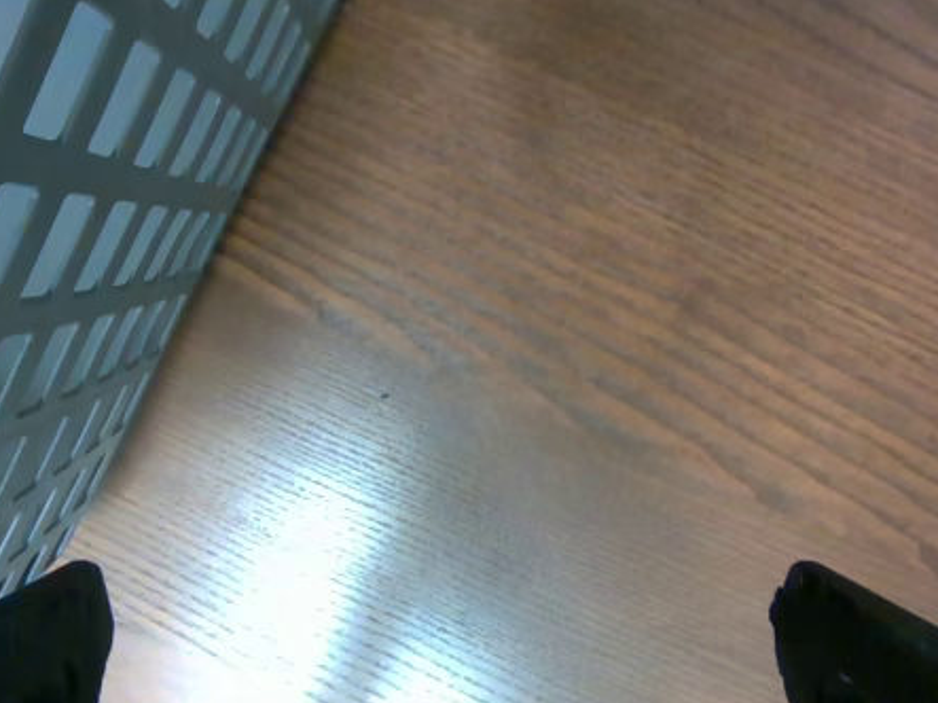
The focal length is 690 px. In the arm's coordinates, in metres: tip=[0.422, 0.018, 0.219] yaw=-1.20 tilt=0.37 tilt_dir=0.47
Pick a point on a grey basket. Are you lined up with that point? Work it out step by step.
Grey basket: pixel (13, 125)
Spot straight below the gripper: (451, 391)
Gap right in the picture: about -0.077 m
Gap up in the picture: about 0.074 m
Picture right, in the arm's axes = (cos(yaw), sin(yaw)) = (cos(-1.20), sin(-1.20)) = (0.362, -0.932)
Picture up, in the arm's axes = (-sin(yaw), cos(yaw)) = (0.932, 0.362)
Move = gap right * picture right + gap up * picture up = -0.077 * (0.362, -0.932) + 0.074 * (0.932, 0.362) = (0.041, 0.099) m
New position = tip + move = (0.422, 0.018) + (0.041, 0.099) = (0.463, 0.117) m
Length of the move = sqrt(0.041^2 + 0.099^2) = 0.107 m
Lined up (within 0.02 m)? 0.107 >= 0.02, so no
